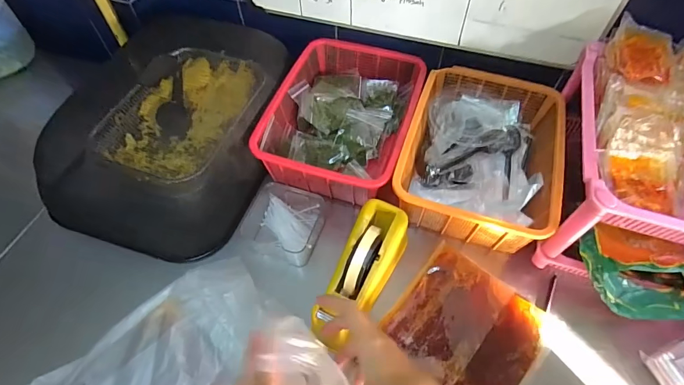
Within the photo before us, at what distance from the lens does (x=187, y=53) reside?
0.722 metres

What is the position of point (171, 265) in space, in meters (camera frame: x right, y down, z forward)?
(-0.303, 0.130, 0.673)

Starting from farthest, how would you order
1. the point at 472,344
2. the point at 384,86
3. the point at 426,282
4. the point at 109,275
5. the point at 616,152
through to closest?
the point at 384,86
the point at 109,275
the point at 426,282
the point at 472,344
the point at 616,152

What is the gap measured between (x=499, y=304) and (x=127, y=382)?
498mm

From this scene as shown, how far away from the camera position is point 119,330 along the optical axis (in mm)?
503

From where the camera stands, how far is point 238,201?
2.026ft

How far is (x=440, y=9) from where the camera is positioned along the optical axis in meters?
0.607

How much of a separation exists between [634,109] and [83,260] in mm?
825

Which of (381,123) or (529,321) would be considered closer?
(529,321)

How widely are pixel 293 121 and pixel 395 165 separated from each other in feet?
0.745

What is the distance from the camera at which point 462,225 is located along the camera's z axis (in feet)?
1.847

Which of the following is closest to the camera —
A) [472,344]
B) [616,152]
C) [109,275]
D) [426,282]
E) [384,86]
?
[616,152]

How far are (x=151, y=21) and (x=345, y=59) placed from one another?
1.358 feet

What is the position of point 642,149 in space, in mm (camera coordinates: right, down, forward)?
(359, -52, 451)

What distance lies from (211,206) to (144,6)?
0.465 meters

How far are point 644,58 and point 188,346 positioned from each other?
71.1 cm

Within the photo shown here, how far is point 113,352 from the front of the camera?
489 millimetres

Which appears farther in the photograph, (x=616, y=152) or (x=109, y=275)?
(x=109, y=275)

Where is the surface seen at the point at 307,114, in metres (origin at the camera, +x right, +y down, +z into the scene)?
(-0.061, -0.136, 0.664)

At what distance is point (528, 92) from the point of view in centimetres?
65.2

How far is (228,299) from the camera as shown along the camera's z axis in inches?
20.04

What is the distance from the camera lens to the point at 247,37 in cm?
68.0

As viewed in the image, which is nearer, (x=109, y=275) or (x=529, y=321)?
(x=529, y=321)
